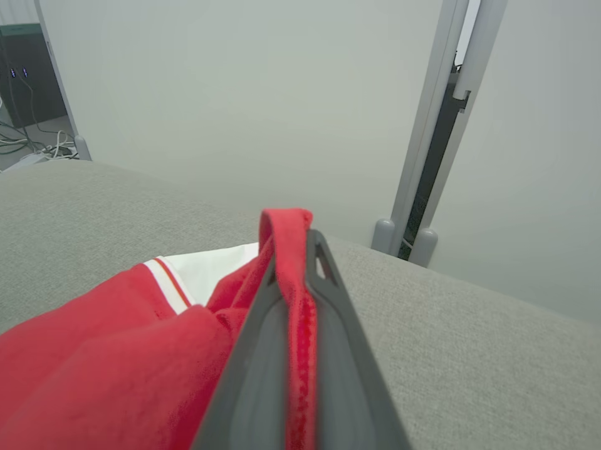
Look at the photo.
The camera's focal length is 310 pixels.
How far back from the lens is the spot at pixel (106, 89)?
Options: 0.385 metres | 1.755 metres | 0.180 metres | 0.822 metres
0.822 metres
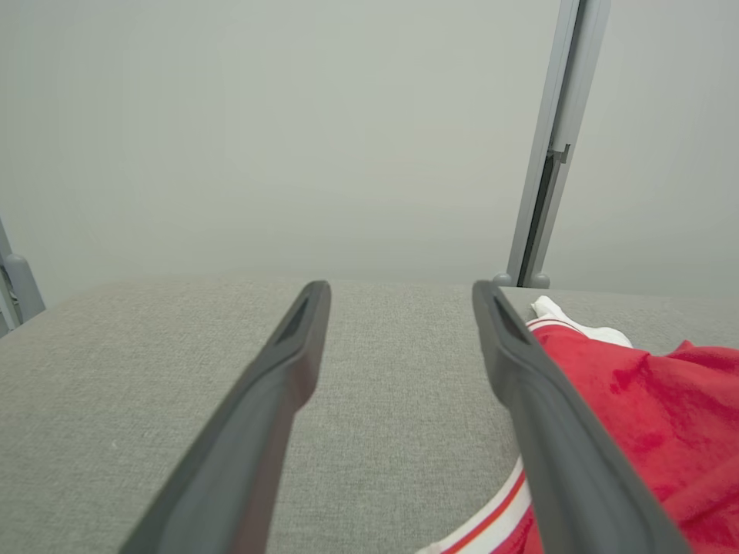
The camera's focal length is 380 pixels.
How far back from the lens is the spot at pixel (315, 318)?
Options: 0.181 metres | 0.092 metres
0.092 metres
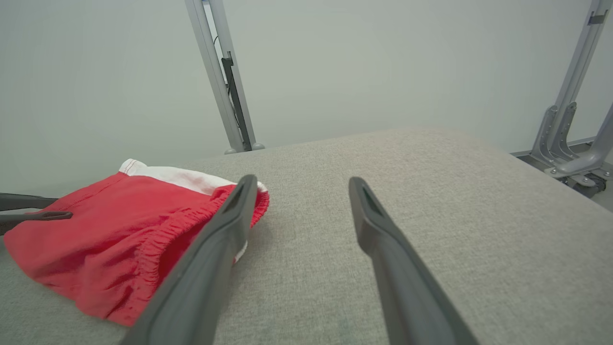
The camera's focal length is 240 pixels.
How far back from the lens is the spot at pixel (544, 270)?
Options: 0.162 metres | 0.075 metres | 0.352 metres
0.162 metres
